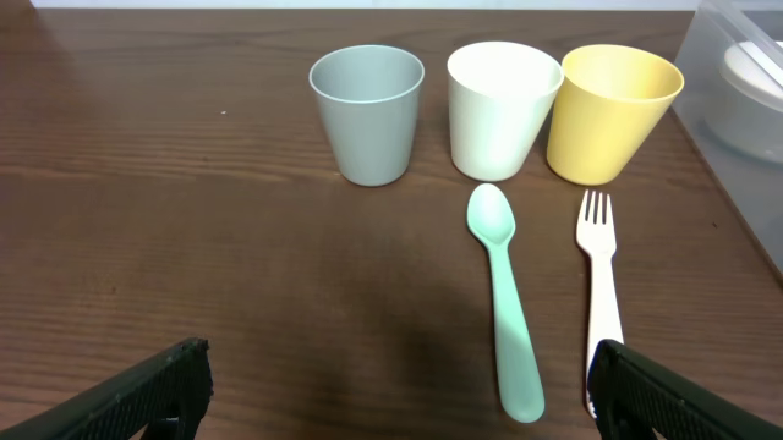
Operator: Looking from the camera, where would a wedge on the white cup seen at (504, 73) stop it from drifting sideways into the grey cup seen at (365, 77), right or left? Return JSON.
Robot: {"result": "left"}
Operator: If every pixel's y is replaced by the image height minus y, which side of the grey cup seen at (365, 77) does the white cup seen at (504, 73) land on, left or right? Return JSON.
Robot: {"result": "right"}
